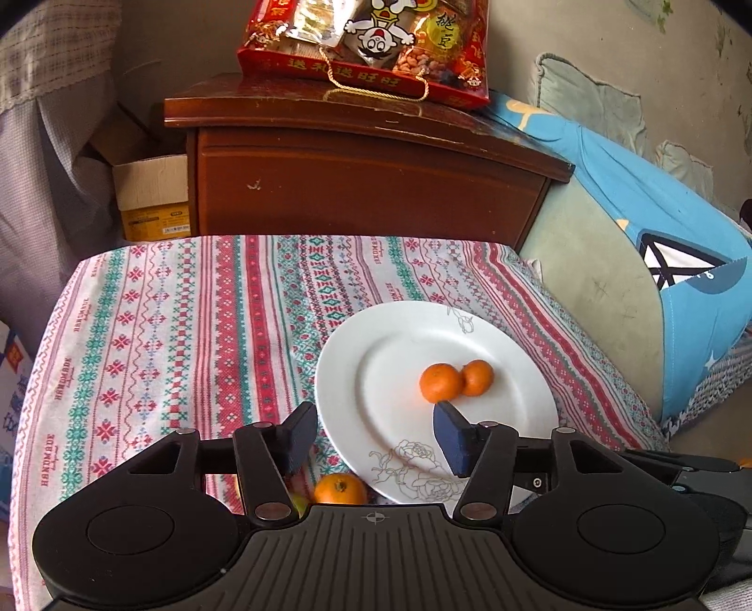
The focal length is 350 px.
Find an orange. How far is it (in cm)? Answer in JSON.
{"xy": [440, 382], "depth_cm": 25.9}
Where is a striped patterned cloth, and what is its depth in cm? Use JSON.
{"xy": [207, 333], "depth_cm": 26.9}
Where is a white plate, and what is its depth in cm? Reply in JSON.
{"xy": [374, 414], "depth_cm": 24.8}
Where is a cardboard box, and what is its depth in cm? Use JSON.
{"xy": [150, 183], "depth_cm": 38.4}
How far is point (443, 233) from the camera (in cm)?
43.6
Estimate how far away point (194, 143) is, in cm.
28.2
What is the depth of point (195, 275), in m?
0.31
